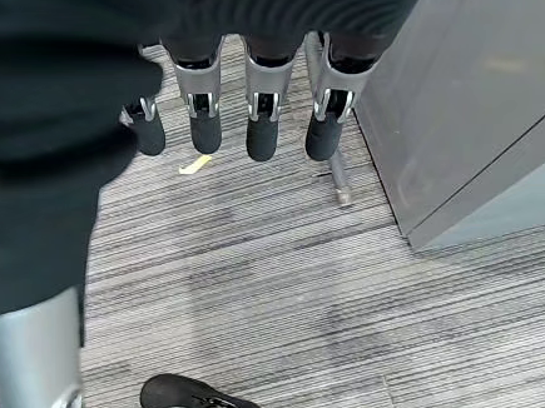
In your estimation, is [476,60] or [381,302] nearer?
[476,60]

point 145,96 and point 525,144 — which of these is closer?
point 145,96

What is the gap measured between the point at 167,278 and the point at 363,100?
42.3 cm

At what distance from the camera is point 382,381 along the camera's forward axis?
23.62 inches

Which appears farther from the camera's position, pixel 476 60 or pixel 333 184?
pixel 333 184

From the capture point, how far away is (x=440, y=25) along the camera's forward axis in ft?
1.466

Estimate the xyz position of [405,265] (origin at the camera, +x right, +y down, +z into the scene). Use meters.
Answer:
(0.210, 0.101, 0.648)

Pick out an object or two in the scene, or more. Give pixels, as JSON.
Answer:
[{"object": "thin pipe", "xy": [341, 182]}]

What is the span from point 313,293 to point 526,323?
12.87 inches

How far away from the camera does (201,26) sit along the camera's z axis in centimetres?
8.7

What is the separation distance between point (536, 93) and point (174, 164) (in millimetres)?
519

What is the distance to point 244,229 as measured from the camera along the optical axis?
65.6 cm

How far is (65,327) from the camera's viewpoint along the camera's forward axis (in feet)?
0.212

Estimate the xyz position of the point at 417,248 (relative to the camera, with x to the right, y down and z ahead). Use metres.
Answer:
(0.221, 0.071, 0.630)

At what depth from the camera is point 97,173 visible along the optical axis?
0.061 m

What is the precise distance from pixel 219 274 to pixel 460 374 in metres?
0.397

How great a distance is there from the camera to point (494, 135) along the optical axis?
405 millimetres

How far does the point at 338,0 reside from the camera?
0.085 metres
